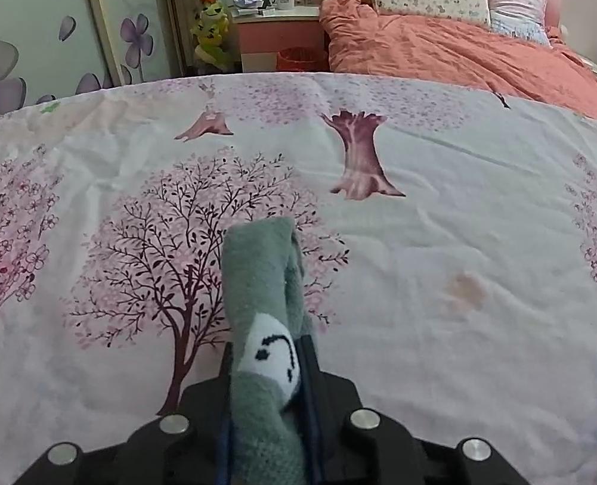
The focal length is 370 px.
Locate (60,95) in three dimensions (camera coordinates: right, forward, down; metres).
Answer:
(-0.758, 0.942, -0.499)

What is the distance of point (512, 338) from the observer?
0.131 m

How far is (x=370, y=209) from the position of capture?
18.1cm

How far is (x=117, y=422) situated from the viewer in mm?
107

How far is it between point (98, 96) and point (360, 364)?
0.329 meters

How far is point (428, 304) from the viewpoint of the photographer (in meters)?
0.143

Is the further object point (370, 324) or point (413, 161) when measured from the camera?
point (413, 161)

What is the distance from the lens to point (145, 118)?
0.834ft

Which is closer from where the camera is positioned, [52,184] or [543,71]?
[52,184]

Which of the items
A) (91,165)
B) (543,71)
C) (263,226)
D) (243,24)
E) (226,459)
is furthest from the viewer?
(243,24)

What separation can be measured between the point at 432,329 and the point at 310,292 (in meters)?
0.051

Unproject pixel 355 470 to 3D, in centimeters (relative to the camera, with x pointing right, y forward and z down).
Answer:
(1.3, 6.5, 4.7)

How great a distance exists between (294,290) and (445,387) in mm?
66

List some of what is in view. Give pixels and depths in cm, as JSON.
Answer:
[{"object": "flowered bedspread", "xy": [33, 236], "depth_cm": 17.0}, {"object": "green sock", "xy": [265, 295], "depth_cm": 10.4}, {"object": "pink nightstand", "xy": [277, 33], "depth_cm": 158.2}]

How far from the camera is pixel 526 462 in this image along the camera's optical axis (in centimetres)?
9.6

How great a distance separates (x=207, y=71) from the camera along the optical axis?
189.7cm

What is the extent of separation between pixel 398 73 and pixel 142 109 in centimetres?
90.3

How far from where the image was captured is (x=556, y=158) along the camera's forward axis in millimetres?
229
